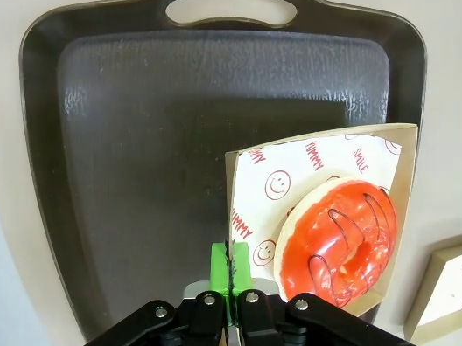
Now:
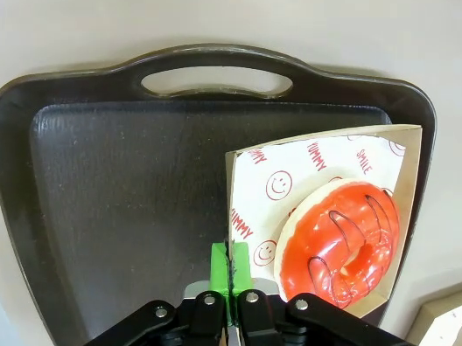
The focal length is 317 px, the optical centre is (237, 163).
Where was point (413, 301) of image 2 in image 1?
[423, 248]
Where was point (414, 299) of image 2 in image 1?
[424, 245]
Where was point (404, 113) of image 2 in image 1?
[398, 44]
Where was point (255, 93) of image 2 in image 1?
[265, 22]
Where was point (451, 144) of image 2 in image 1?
[446, 83]
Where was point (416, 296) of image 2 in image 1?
[425, 243]
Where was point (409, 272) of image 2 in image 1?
[417, 212]
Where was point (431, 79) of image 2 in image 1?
[421, 21]
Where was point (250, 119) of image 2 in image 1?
[261, 46]
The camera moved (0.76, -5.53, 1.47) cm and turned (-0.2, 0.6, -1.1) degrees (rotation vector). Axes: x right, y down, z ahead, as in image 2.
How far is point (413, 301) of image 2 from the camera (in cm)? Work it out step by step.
Match in image 1: (423, 248)
Lens distortion: too large to triangulate
Depth ≈ 28.5 cm
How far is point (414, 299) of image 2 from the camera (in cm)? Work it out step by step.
Match in image 1: (424, 245)
Lens distortion: too large to triangulate
Depth ≈ 28.4 cm
